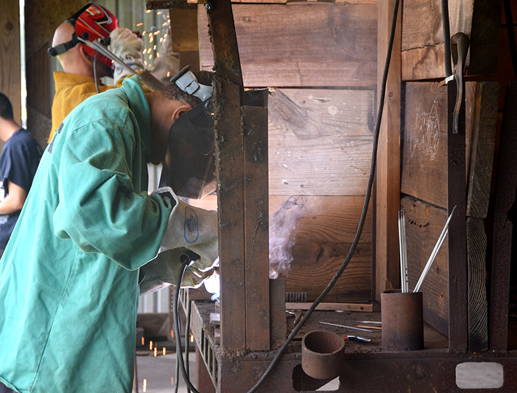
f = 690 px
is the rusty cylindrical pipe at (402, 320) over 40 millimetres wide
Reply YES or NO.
YES
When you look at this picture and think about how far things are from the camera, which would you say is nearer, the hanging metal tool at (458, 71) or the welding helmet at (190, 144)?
the hanging metal tool
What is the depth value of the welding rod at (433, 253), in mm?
roughly 1558 millimetres
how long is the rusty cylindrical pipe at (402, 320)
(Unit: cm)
roughly 14.0 centimetres
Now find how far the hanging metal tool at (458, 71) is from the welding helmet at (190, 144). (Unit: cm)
roughly 73.2 centimetres
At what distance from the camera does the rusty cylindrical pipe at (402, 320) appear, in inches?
roughly 62.2 inches
